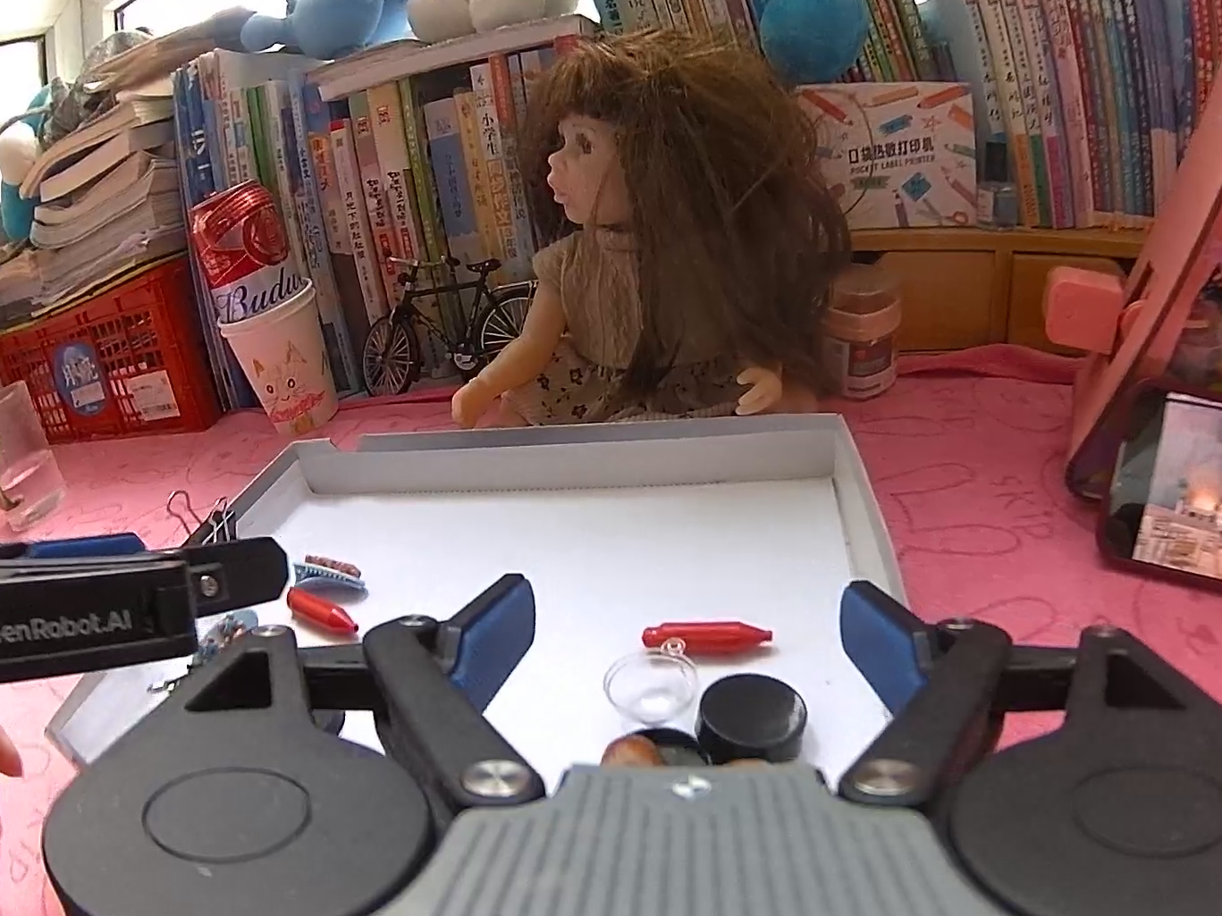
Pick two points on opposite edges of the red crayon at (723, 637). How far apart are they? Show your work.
Real size ≈ 4.5 cm
Endpoints: (642, 639), (771, 637)
Apparent size = sqrt((771 - 642)^2 + (639 - 637)^2) = 129 px
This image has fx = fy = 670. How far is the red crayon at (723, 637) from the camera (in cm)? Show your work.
Distance = focal length * real size / apparent size = 670 * 4.5 / 129 = 23.4 cm
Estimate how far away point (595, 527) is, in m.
0.300
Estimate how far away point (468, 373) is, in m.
0.469
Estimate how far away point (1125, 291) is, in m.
0.305
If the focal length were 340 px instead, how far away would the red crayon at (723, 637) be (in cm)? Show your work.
Distance = focal length * real size / apparent size = 340 * 4.5 / 129 = 11.9 cm
